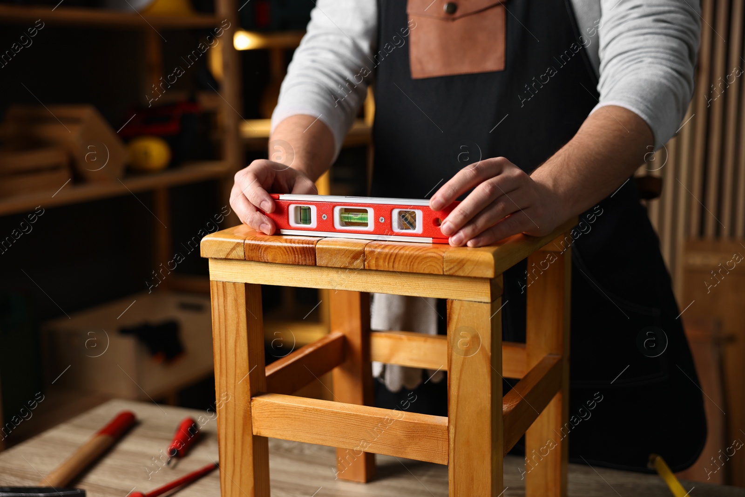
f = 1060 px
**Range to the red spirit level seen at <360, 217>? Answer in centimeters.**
119 centimeters

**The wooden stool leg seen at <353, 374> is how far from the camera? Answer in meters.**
1.50 meters

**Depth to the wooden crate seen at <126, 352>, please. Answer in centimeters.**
262 centimeters

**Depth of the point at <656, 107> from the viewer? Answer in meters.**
1.41 meters

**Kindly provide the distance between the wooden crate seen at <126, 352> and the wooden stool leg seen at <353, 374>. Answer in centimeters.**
126 centimeters

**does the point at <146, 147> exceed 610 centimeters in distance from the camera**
no

